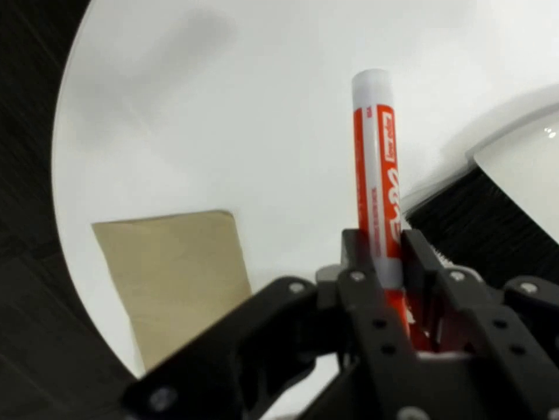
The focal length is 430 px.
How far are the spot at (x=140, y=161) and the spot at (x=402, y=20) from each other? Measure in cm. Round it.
About 19 centimetres apart.

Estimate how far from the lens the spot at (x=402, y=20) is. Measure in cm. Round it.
About 25 centimetres.

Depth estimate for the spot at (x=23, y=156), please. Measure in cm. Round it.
It's 107 centimetres away.

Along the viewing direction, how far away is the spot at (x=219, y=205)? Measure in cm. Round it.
That's 32 centimetres.

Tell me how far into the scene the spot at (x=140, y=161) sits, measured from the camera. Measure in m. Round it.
Roughly 0.30 metres.

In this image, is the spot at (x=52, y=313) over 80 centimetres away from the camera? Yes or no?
yes

